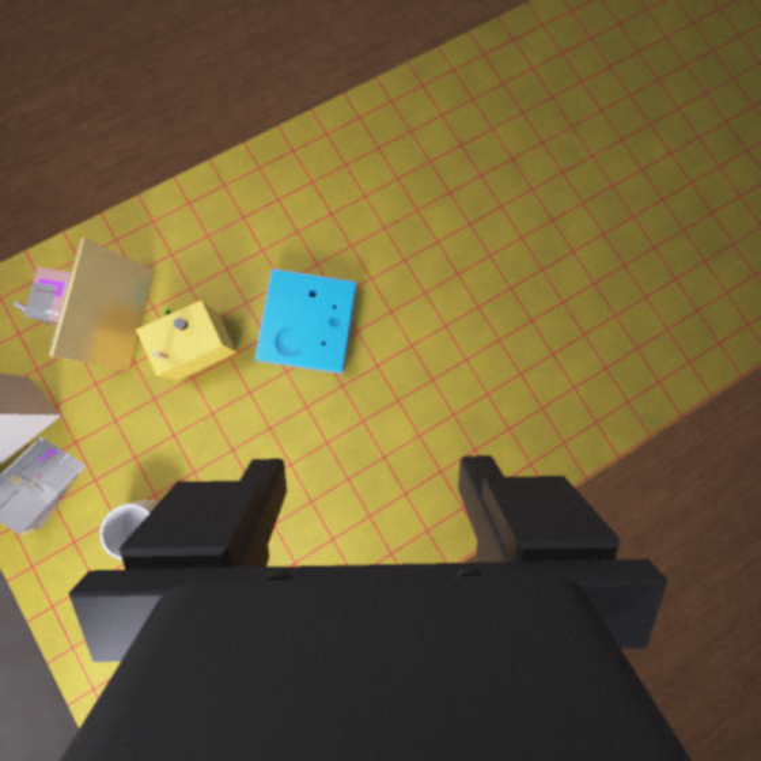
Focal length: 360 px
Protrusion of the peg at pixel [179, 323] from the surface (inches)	0.3 in
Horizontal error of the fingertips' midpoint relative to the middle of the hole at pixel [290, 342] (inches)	5.6 in
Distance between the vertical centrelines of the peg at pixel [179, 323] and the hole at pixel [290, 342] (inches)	4.4 in
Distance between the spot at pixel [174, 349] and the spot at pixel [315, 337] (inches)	6.0 in
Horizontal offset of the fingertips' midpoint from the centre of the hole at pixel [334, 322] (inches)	5.5 in
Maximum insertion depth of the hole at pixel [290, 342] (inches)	0.2 in
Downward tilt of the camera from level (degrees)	83°
